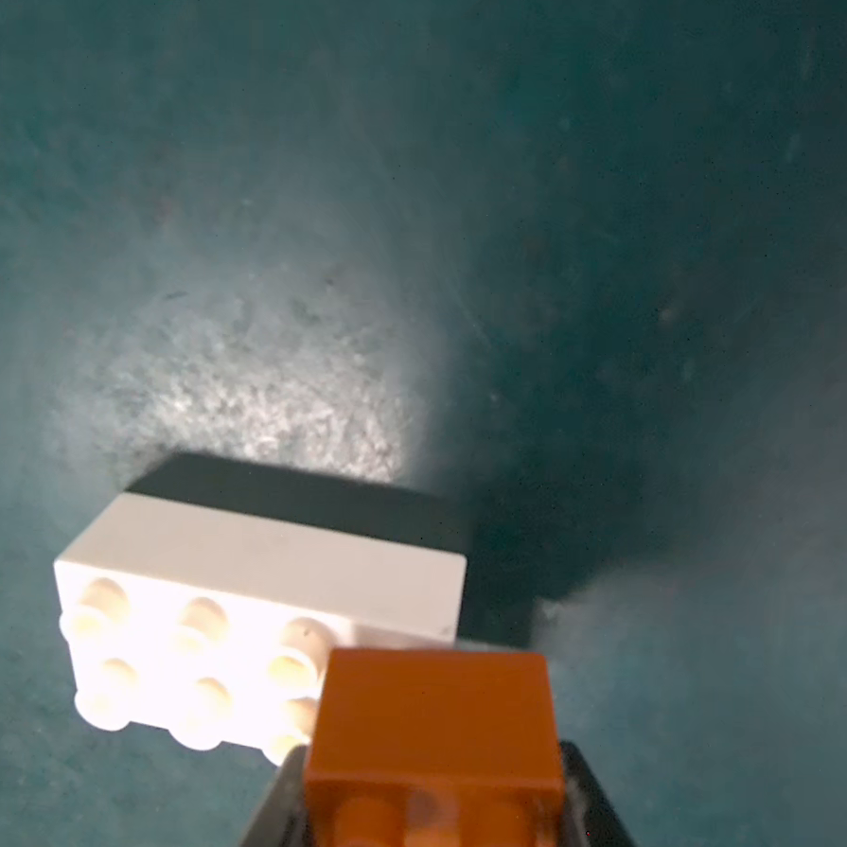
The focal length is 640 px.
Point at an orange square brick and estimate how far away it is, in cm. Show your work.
Location: (434, 769)
Endpoints: (307, 803), (560, 810)
Apparent size = sqrt((560 - 307)**2 + (810 - 803)**2) = 253 px
Physical size ~ 3.0 cm
Distance from the camera = focal length * physical size / apparent size = 640 * 3.0 / 253 = 7.6 cm
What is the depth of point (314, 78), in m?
0.086
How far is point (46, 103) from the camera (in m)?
0.093
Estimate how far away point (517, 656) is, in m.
0.090
